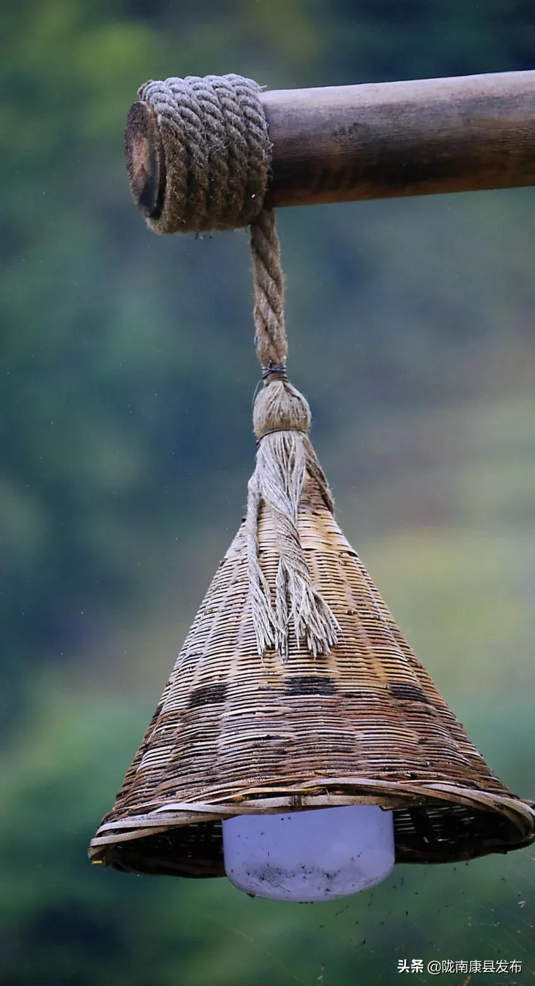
The wooden pole end is how far from the camera? Use a full sentence.
From the look of it, the wooden pole end is 4.4 feet from the camera.

Depth estimate for the frosted glass bulb near (310, 852), please. Use a full sentence.
In this image, the depth of the frosted glass bulb near (310, 852) is roughly 4.1 feet.

Tell me the distance between point (261, 843) and the frosted glass bulb near (310, 852). Use a full sentence.
Point (261, 843) and the frosted glass bulb near (310, 852) are 0.1 feet apart.

